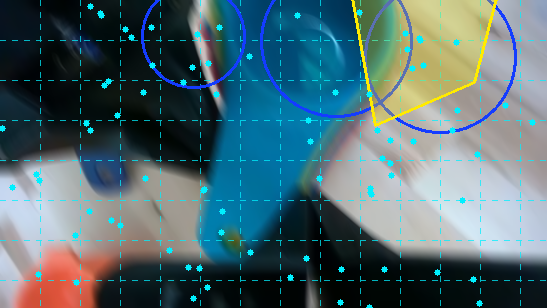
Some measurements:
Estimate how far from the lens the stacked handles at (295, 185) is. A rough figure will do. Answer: Close to 108 mm.
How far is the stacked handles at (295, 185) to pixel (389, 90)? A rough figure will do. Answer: Roughly 99 mm.
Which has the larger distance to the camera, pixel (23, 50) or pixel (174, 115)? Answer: pixel (174, 115)
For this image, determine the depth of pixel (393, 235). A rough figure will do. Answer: Pixel (393, 235) sits about 155 mm away.
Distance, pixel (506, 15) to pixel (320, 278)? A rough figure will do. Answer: roughly 190 mm
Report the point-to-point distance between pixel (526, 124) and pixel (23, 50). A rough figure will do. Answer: approx 221 mm
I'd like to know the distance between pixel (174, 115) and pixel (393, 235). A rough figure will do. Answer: About 131 mm.
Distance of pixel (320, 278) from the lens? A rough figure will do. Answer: About 78 mm from the camera.
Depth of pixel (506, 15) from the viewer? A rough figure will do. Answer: The camera is 162 mm from pixel (506, 15).
